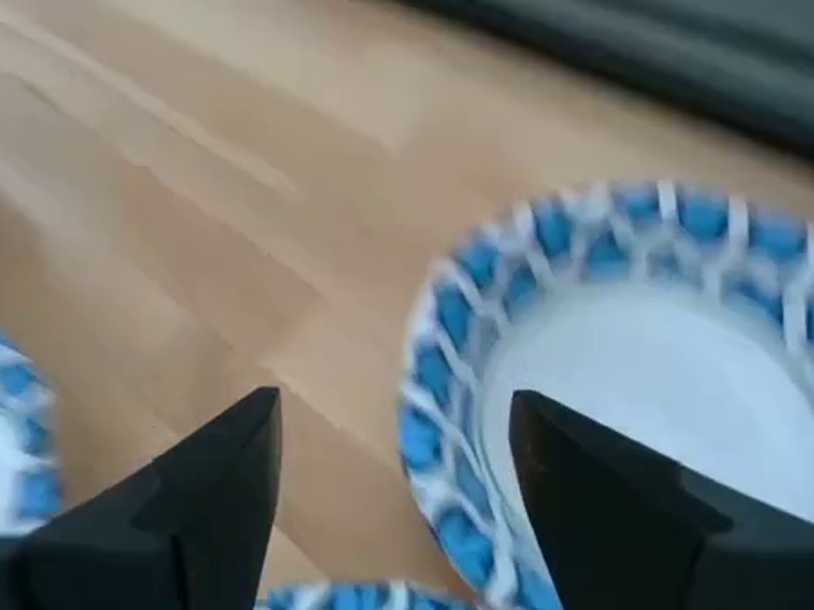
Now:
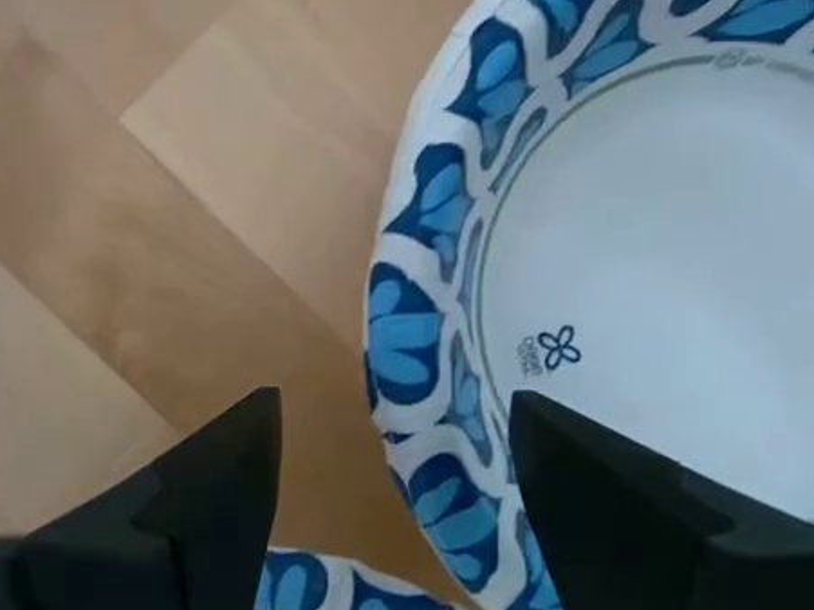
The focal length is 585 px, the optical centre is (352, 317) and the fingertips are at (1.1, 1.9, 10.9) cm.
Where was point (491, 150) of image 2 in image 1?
[461, 345]
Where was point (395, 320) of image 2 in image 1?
[411, 424]
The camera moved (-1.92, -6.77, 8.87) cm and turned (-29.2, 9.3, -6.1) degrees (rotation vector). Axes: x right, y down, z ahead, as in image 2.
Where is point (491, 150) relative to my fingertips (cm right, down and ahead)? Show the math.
Match in image 1: (461, 345)
Lens distortion: small
With the camera's turn undone = (461, 345) rotated by (29.2, -9.3, 6.1) degrees = (383, 36)
Shift in y = 36 - 150 = -114 px
Pixels from centre = 36 - 317 = -281 px
Depth = (focal length × move down - pixels from centre × move ahead) / shift = (585 × (-6.77) - (-281) × 8.87) / (-114) = (-3960.45 - (-2492.47)) / (-114) = -1467.98 / (-114) = 12.9 cm
Right of the camera = (x - centre x) × depth / focal length = (491 - 352) × 12.9 / 585 = 3.1 cm
Down from the camera = (y - centre y) × depth / focal length = (150 - 317) × 12.9 / 585 = -3.7 cm
From the fingertips = (right, down, depth) - fingertips = (3.1, -3.7, 12.9) - (1.1, 1.9, 10.9) = (2.0, -5.6, 2.0) cm
Is that point where the fingertips would close? no
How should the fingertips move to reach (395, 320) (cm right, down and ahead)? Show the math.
Match in image 1: (411, 424)
Lens distortion: small
With the camera's turn undone = (411, 424) rotated by (29.2, -9.3, 6.1) degrees = (319, 118)
Shift in y = 118 - 320 = -202 px
Pixels from centre = 118 - 317 = -199 px
Depth = (focal length × move down - pixels from centre × move ahead) / shift = (585 × (-6.77) - (-199) × 8.87) / (-202) = (-3960.45 - (-1765.13)) / (-202) = -2195.32 / (-202) = 10.9 cm
Right of the camera = (x - centre x) × depth / focal length = (395 - 352) × 10.9 / 585 = 0.8 cm
Down from the camera = (y - centre y) × depth / focal length = (320 - 317) × 10.9 / 585 = 0.1 cm
From the fingertips = (right, down, depth) - fingertips = (0.8, 0.1, 10.9) - (1.1, 1.9, 10.9) = (-0.3, -1.8, 0.0) cm
Is that point where the fingertips would close? maybe
